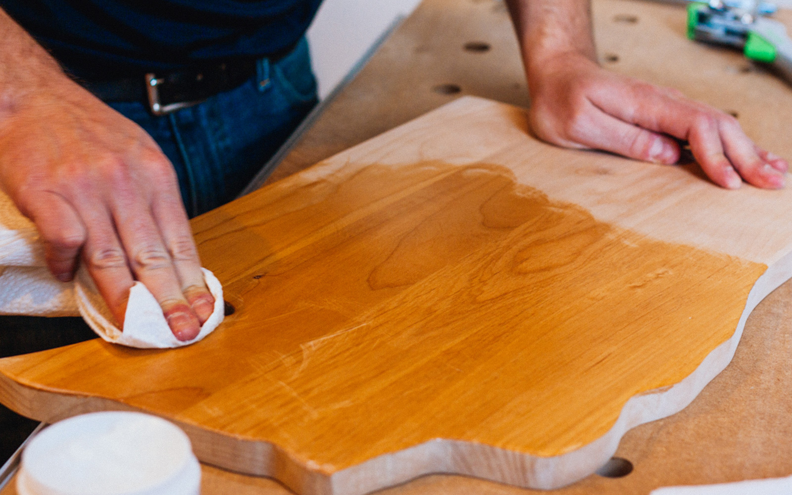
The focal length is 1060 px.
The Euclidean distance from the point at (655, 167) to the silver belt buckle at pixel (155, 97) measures 18.9 in.
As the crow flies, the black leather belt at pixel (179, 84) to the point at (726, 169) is 20.6 in.
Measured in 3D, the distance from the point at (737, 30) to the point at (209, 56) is 23.9 in.
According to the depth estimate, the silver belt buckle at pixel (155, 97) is 40.6 in from the camera.
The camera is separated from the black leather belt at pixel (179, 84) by 41.1 in.
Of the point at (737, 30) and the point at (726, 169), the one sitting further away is the point at (737, 30).
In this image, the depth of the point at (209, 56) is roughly 41.0 in.
